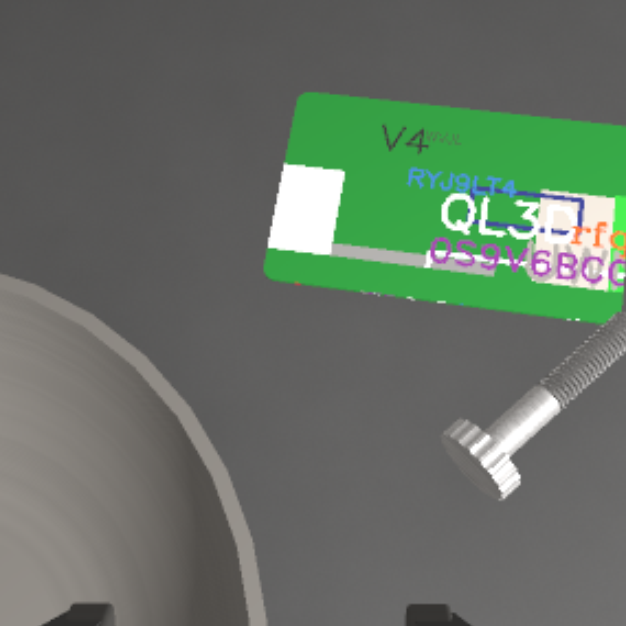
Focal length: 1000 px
> Estimate the true distance between the bolt near column 534, row 409 and the card near column 455, row 207.
5.9 centimetres
> Estimate the true distance between the point at column 106, row 73 and the point at column 591, row 168.
12.9 centimetres
> Estimate the true distance between the point at column 108, row 209 and the point at column 295, row 328.
5.8 centimetres
> Estimate the true distance between the point at column 425, row 203 and the point at column 418, row 34.
5.1 centimetres
> The bolt near column 534, row 409 — depth?
21.6 centimetres
> Need depth of the card near column 455, row 207 from the camera.
24.9 centimetres
> Give me the depth of the point at column 99, row 534.
21.5 centimetres
> Report the depth value at the point at column 295, row 328.
24.0 centimetres
